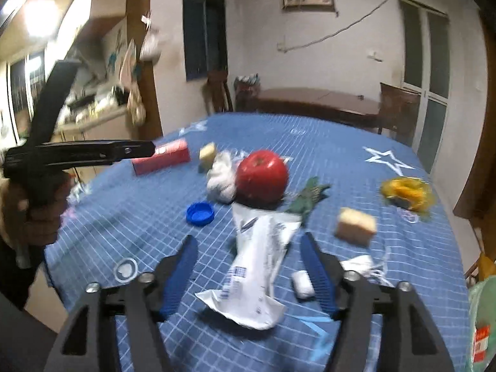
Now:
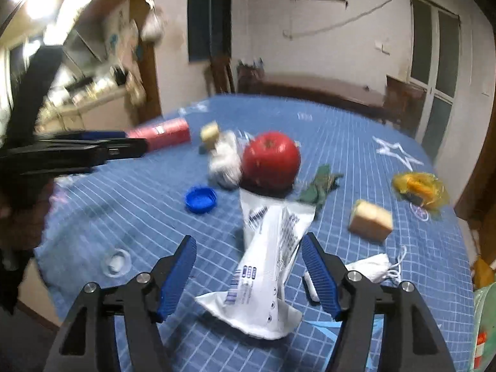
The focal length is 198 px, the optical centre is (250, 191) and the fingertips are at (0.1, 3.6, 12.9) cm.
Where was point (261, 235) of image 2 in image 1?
[251, 241]
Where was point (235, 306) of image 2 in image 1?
[228, 301]
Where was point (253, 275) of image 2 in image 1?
[243, 274]
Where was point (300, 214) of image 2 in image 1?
[287, 223]
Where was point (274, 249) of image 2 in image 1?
[262, 253]
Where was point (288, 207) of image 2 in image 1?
[276, 217]
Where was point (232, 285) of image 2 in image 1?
[225, 282]
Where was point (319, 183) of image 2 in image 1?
[307, 194]
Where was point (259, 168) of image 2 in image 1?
[251, 183]
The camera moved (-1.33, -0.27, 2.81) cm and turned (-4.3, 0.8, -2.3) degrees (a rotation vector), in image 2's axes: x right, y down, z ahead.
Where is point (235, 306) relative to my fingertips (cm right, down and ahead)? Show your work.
In image 1: (228, 301)
Lens distortion: large, but it has little effect on this depth
Corrected for the turn = (228, 301) rotated by (4.3, -0.8, 2.3) degrees = (222, 281)
Parallax in y = 281 - 306 = -25 px
Pixels from centre = 281 - 191 = 90 px
Depth = (focal length * move down - pixels from centre * move ahead) / parallax = (198 * (-0.27) - 90 * 2.81) / (-25) = (-53.46 - 252.9) / (-25) = -306.36 / (-25) = 12.3 cm
Right of the camera ~ -1.1 cm
Down from the camera ~ 8.2 cm
From the fingertips = (right, down, depth) - fingertips = (-1.1, 8.2, 12.3) - (0.1, 3.6, 12.9) = (-1.2, 4.6, -0.6) cm
Between the fingers? no
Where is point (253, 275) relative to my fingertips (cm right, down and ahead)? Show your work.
In image 1: (243, 274)
Lens distortion: small
Corrected for the turn = (243, 274) rotated by (4.3, -0.8, 2.3) degrees = (238, 257)
Parallax in y = 257 - 275 = -18 px
Pixels from centre = 257 - 191 = 66 px
Depth = (focal length * move down - pixels from centre * move ahead) / parallax = (198 * (-0.27) - 66 * 2.81) / (-18) = (-53.46 - 185.46) / (-18) = -238.92 / (-18) = 13.3 cm
Right of the camera ~ 0.2 cm
Down from the camera ~ 6.0 cm
From the fingertips = (right, down, depth) - fingertips = (0.2, 6.0, 13.3) - (0.1, 3.6, 12.9) = (0.1, 2.4, 0.4) cm
Between the fingers? no
